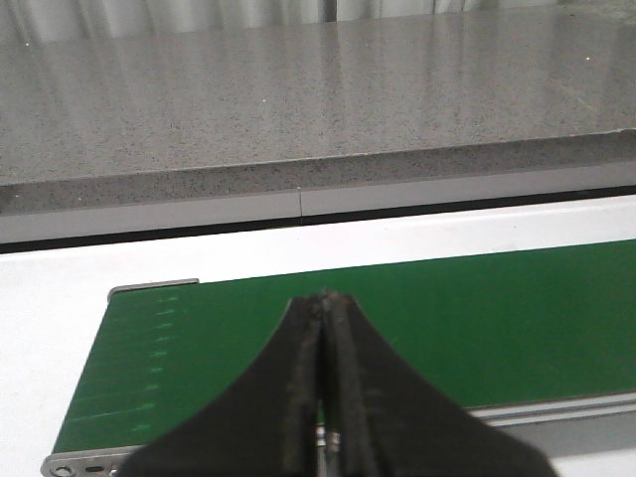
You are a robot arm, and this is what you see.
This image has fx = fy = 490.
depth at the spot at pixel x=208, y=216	60.7 centimetres.
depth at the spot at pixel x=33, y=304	52.5 centimetres.
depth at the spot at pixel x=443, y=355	35.5 centimetres.
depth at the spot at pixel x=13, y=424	40.7 centimetres.
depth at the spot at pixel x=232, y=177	56.8 centimetres.
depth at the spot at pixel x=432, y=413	6.7 centimetres.
